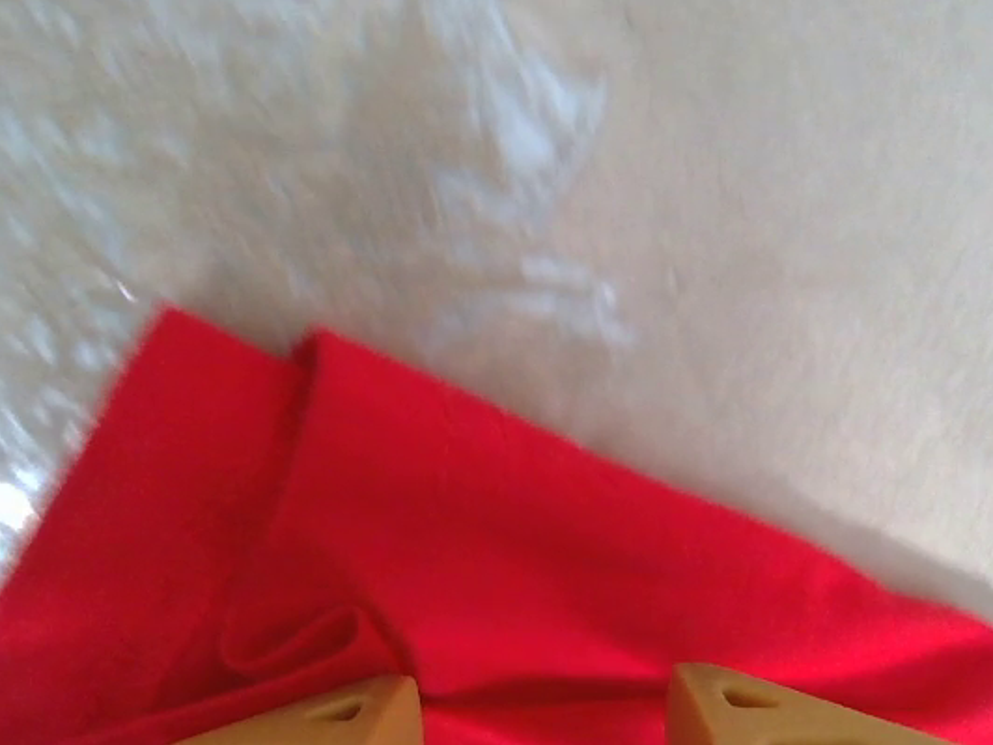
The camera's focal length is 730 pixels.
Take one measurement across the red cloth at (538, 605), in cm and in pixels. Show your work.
Actual size ≈ 13.4 cm
Opposite edges: (2, 591), (969, 618)
Size in pixels = √((969 - 2)² + (618 - 591)²) = 967 px
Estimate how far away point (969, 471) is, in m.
0.108
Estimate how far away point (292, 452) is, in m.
0.082
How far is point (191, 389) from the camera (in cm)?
7.9
